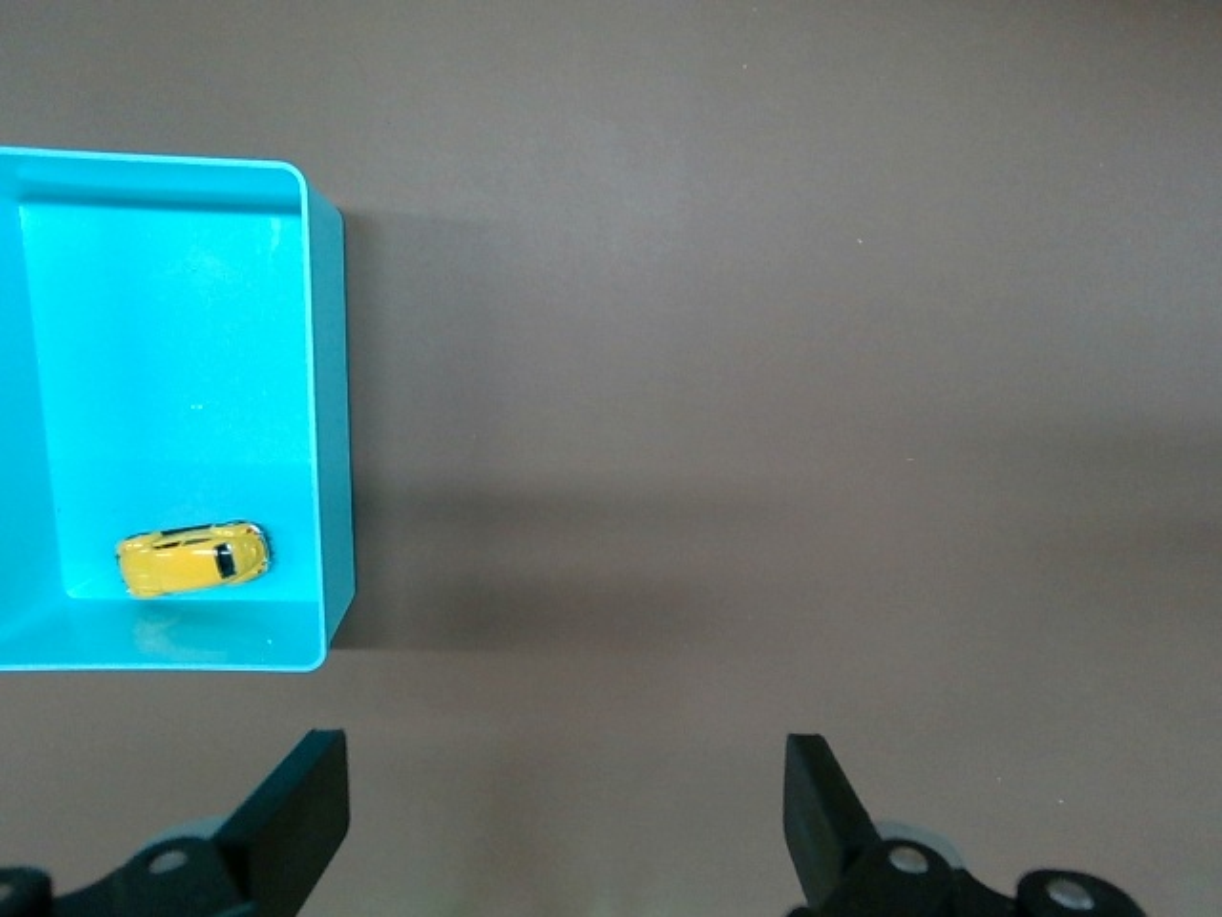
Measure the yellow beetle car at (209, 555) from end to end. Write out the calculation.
Real size ≈ 10.6 cm
Endpoints: (121, 569), (268, 546)
Apparent size = √((268 - 121)² + (569 - 546)²) = 149 px
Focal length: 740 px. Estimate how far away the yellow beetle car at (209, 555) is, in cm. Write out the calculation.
Depth = focal length · real size / apparent size = 740 · 10.6 / 149 = 52.6 cm
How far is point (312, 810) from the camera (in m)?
0.133
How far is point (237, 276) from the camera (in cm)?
53.4
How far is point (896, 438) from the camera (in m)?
0.589
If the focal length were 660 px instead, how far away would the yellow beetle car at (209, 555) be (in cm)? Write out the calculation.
Depth = focal length · real size / apparent size = 660 · 10.6 / 149 = 47.0 cm
